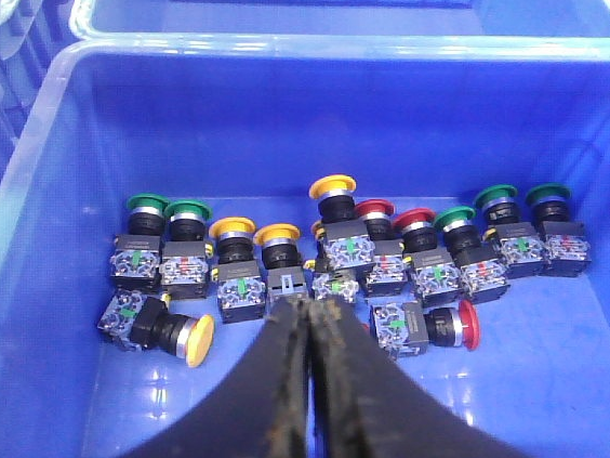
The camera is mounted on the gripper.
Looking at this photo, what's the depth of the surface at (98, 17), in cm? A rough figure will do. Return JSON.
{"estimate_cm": 40}
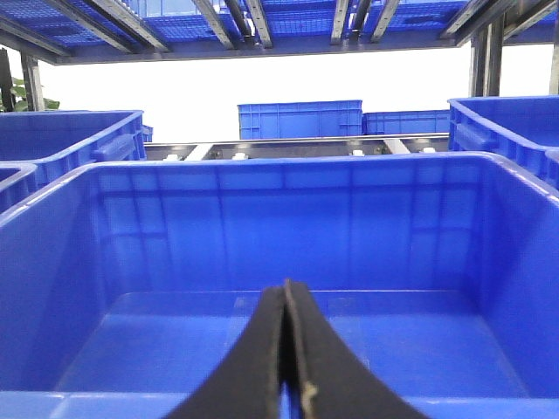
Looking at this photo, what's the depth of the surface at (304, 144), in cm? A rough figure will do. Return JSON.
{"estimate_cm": 112}
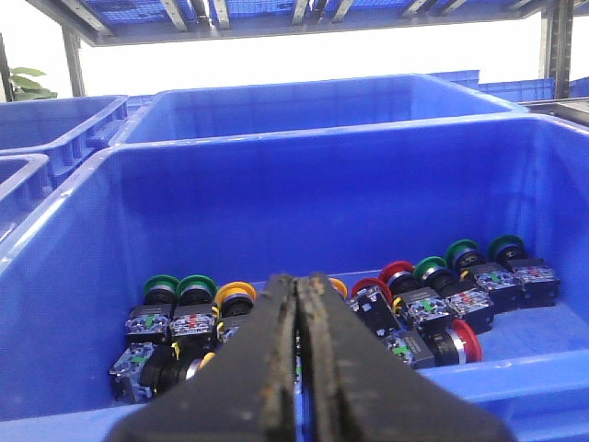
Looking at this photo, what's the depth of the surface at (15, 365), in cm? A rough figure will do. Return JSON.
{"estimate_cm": 22}
